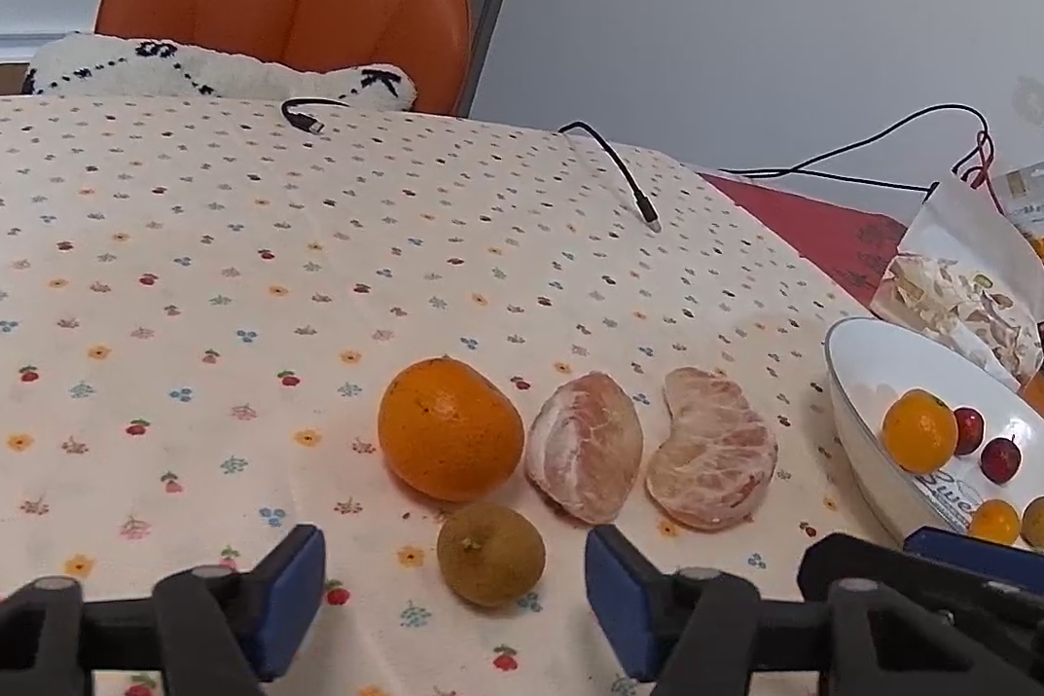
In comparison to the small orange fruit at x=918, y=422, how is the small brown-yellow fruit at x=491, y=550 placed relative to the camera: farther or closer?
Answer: closer
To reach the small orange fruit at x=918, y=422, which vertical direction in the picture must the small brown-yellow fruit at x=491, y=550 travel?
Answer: up
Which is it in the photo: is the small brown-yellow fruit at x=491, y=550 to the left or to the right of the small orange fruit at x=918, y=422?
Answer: left
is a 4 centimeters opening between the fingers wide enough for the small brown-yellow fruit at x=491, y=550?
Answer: yep
